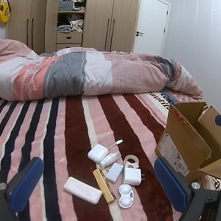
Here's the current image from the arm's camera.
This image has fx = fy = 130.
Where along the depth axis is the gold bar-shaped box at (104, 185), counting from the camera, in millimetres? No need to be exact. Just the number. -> 279
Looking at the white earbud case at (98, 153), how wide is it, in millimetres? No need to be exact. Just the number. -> 52
